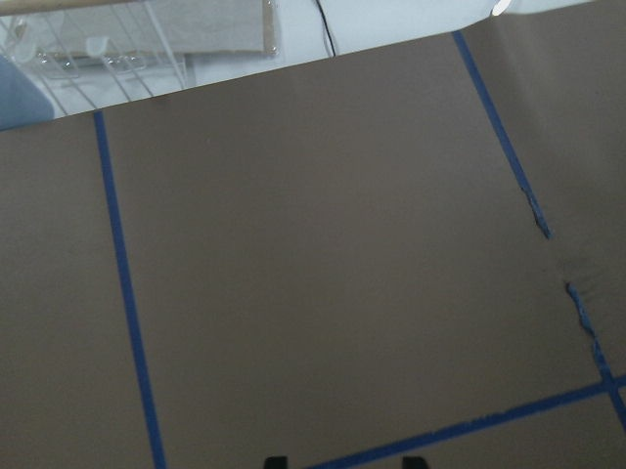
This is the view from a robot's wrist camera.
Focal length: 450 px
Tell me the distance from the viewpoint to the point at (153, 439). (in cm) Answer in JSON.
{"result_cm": 39.4}
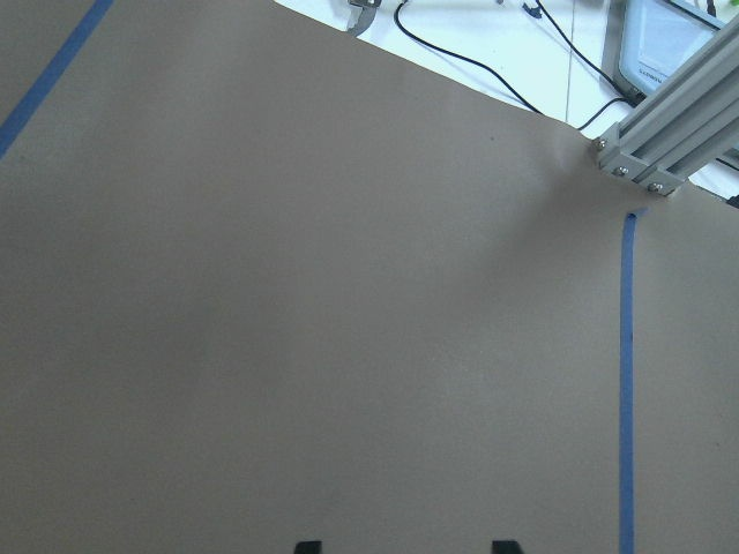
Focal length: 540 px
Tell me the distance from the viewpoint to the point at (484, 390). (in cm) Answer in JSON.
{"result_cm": 31.7}
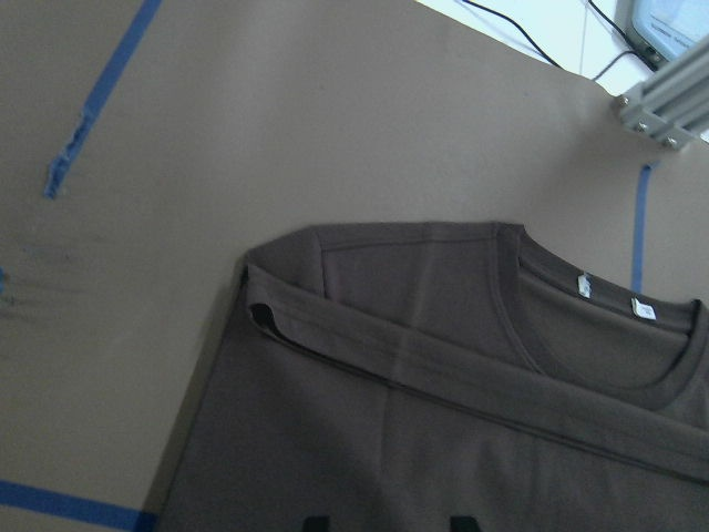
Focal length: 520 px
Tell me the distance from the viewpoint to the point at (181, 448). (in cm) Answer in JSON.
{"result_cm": 26.4}
